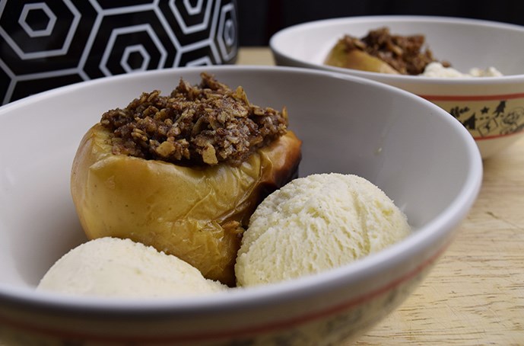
- For the log: distance between the point at (x=258, y=150) and the second scoop of ice cream at (x=125, y=272)? Tell me briefly.
- Around 7.3 cm, point to point.
- Can you tell how far the second scoop of ice cream at (x=125, y=272) is from the camera? Tell me briefly.
- Roughly 22.5 cm from the viewpoint.
- Taking depth into account, what's the distance between the baked apple at (x=182, y=172) and the point at (x=485, y=283)? Tell me briefly.
- Just about 10.8 cm.
- Compare the depth of the point at (x=366, y=286) and the point at (x=258, y=150); which is closer to the camera? Tell me briefly.
- The point at (x=366, y=286), it seems.
- Along the viewing direction, how far away is the baked apple at (x=182, y=172)? Answer in a sentence.
- I'd say 25.4 cm.
- What's the distance from my viewpoint to the point at (x=485, y=283)? Tell me briefly.
- 27.2 cm.
